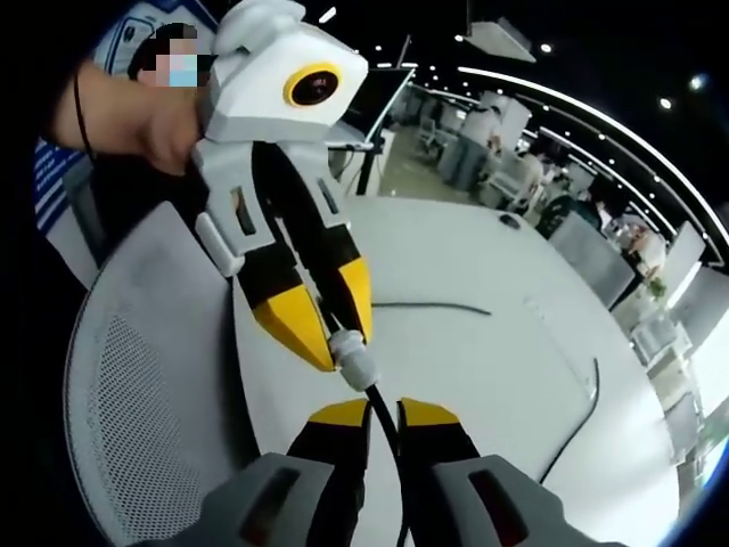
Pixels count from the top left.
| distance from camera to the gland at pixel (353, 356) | 11.8 cm. |
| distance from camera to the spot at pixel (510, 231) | 81.1 cm. |
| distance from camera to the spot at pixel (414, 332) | 35.7 cm. |
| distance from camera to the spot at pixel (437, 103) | 403.8 cm. |
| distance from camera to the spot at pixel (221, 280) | 31.9 cm. |
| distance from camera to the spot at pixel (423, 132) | 411.7 cm. |
